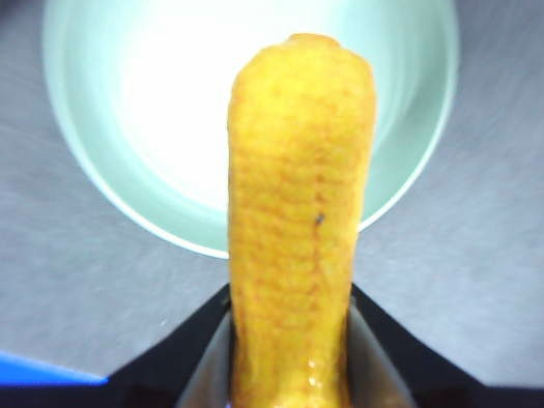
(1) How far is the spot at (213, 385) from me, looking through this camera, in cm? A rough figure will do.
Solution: 10 cm
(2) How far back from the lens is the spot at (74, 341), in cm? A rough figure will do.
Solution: 29 cm
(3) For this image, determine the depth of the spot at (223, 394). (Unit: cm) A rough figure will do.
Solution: 11 cm
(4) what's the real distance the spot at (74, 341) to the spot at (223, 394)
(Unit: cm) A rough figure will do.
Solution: 21 cm
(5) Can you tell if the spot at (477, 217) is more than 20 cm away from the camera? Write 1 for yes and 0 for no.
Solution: 1
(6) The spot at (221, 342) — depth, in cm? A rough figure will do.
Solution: 11 cm
